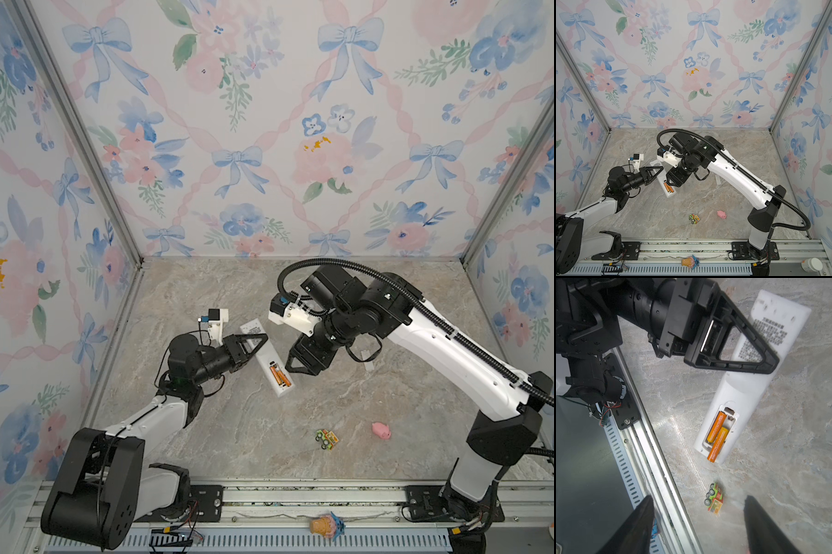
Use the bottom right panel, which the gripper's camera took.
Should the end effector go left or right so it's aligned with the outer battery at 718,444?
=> right
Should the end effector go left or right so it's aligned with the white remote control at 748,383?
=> right
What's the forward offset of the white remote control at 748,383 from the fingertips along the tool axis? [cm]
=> 9.9 centimeters
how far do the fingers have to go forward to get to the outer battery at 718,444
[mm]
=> 94 millimeters
